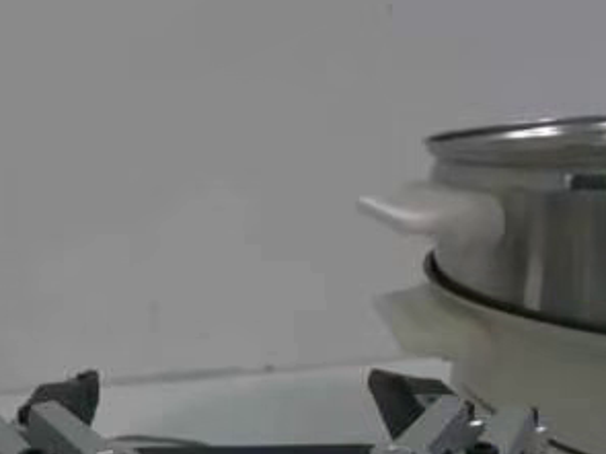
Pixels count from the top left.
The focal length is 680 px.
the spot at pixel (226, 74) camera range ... 0.612 m
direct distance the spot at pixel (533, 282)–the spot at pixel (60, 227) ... 0.449 m
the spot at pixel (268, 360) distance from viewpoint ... 0.663 m
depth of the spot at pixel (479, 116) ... 0.657 m
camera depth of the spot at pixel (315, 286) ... 0.659 m
